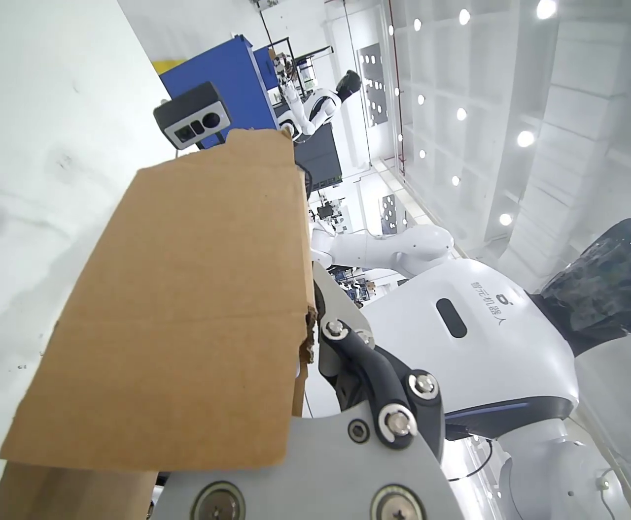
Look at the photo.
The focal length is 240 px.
Compare point (506,196) with point (536,80): which one is closer to the camera? Reply in plain English. Comparing point (506,196) and point (536,80), the smaller distance from the camera belongs to point (536,80).
Compare point (95,58) with point (294,329): which one is closer to the camera? Reply in plain English. Comparing point (95,58) and point (294,329), the smaller distance from the camera belongs to point (294,329).
Compare the cardboard panel located at (188,306) with point (536,110): which one is closer to the camera? Reply in plain English. Comparing the cardboard panel located at (188,306) and point (536,110), the smaller distance from the camera belongs to the cardboard panel located at (188,306).
Compare point (135,72) with point (437,289): which one is closer to the camera? Reply in plain English. Comparing point (135,72) and point (437,289), the smaller distance from the camera belongs to point (437,289).
Any idea how far the cardboard panel located at (188,306) is from point (294,329)? Roughly is fine. Reply in plain English. Point (294,329) lies at a distance from the cardboard panel located at (188,306) of about 32 millimeters.
Please estimate how far point (437,289) lies from point (135,72). Roughly is fine. Reply in plain English. Taking depth into account, point (437,289) and point (135,72) are 743 millimeters apart.
